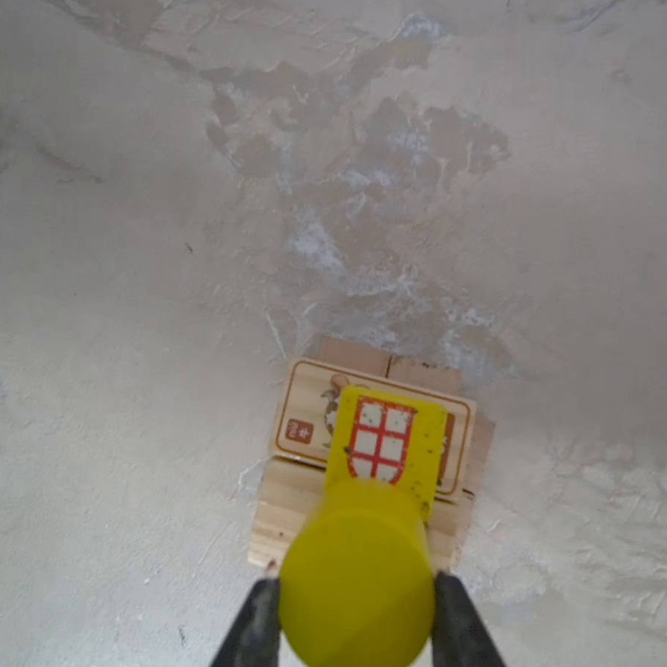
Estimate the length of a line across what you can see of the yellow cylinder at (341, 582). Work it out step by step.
Real size: about 2.8 cm
Endpoints: (280, 582), (432, 582)
Size in the image = 432 - 280 = 152 px
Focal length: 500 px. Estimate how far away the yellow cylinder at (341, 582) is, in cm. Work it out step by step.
Distance from the camera = focal length * real size / size in the image = 500 * 2.8 / 152 = 9.2 cm
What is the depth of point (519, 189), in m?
0.21
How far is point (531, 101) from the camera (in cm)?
21.2
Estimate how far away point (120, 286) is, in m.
0.21
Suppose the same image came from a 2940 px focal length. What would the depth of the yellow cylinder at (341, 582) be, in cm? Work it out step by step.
Distance from the camera = focal length * real size / size in the image = 2940 * 2.8 / 152 = 54.2 cm
